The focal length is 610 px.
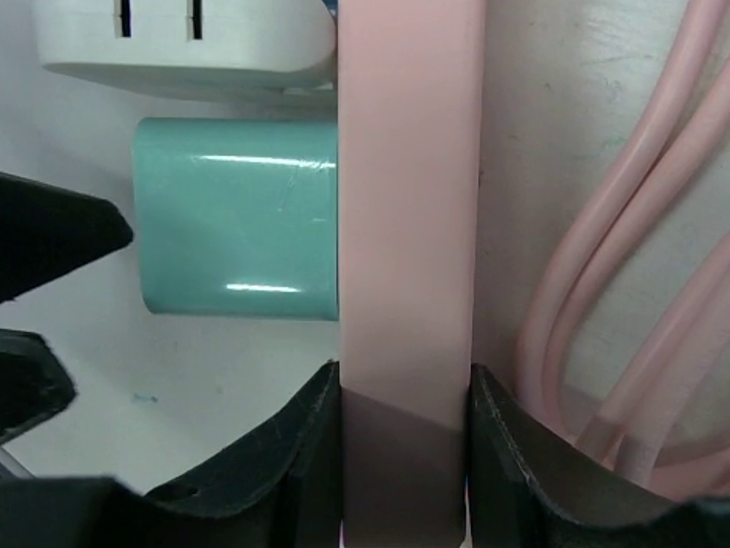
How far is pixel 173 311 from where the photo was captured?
134 mm

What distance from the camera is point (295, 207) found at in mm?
124

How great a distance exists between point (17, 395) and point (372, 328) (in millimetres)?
62

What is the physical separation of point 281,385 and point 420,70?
4.85 inches

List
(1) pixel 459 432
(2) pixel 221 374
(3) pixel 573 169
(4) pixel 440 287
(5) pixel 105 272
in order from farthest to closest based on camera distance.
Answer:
(5) pixel 105 272 > (2) pixel 221 374 > (3) pixel 573 169 > (4) pixel 440 287 > (1) pixel 459 432

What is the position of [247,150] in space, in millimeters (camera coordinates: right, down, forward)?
(-23, -24, 124)

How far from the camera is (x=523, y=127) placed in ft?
0.483

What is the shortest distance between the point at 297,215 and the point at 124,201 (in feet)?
0.443

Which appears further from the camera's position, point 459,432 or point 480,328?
point 480,328

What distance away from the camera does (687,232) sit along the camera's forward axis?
0.129 m

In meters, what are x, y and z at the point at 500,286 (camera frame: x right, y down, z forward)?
(0.035, 0.003, 0.155)

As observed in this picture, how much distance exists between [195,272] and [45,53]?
47 mm

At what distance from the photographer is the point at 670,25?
0.127 metres

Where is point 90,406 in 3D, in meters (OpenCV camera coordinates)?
(-0.119, 0.058, 0.268)

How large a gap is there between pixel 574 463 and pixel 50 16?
11.6cm

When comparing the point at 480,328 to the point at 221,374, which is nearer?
the point at 480,328

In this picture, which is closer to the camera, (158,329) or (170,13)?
(170,13)

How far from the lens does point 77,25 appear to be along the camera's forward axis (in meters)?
0.112

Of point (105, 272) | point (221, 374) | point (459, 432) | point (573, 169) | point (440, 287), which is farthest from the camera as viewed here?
point (105, 272)

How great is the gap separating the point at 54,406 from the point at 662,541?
9.6 centimetres

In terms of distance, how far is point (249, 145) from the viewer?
12.4 centimetres

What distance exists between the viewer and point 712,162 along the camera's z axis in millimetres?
125

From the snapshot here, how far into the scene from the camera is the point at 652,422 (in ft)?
0.452
